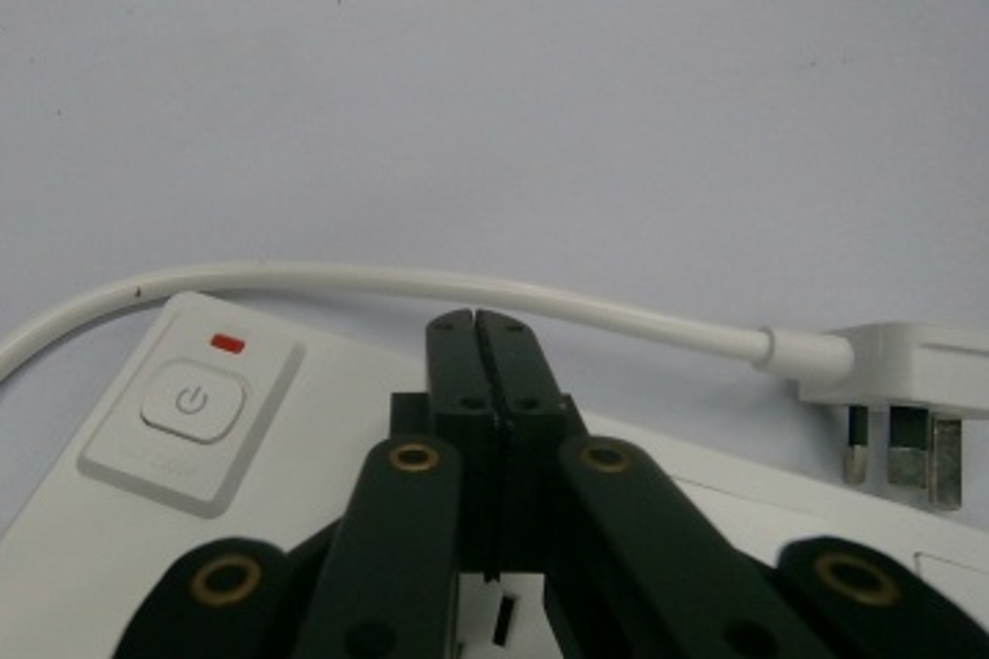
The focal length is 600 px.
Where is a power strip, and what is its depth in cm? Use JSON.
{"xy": [163, 484], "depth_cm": 10.3}
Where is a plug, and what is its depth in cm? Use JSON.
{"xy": [918, 377], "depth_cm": 11.7}
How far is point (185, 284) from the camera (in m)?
0.154
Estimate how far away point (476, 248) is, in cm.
17.3
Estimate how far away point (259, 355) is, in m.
0.119
